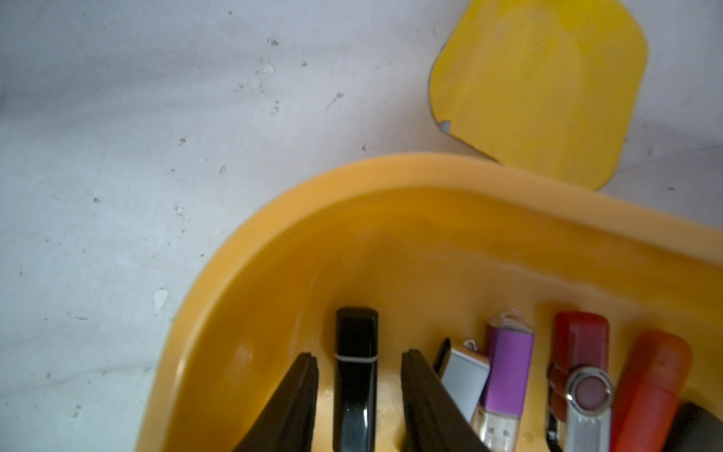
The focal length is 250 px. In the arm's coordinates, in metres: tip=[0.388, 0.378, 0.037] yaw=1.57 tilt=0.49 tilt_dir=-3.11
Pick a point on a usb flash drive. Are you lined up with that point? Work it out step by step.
Usb flash drive: at (356, 337)
Where the gripper would land: (358, 363)
Error right in the picture ~ 0.000 m
Error up in the picture ~ 0.009 m
Picture right, in the arm's axes = (cos(yaw), sin(yaw)) = (cos(1.57), sin(1.57)) = (0.001, 1.000)
Picture up, in the arm's axes = (-sin(yaw), cos(yaw)) = (-1.000, 0.001)
Move = error right * picture right + error up * picture up = 0.000 * (0.001, 1.000) + 0.009 * (-1.000, 0.001) = (-0.009, 0.000) m
Goal = tip + move = (0.388, 0.378) + (-0.009, 0.000) = (0.379, 0.378) m
Length of the move = sqrt((-0.009)**2 + 0.000**2) = 0.009 m
Lined up (within 0.02 m)? 0.009 < 0.02, so yes
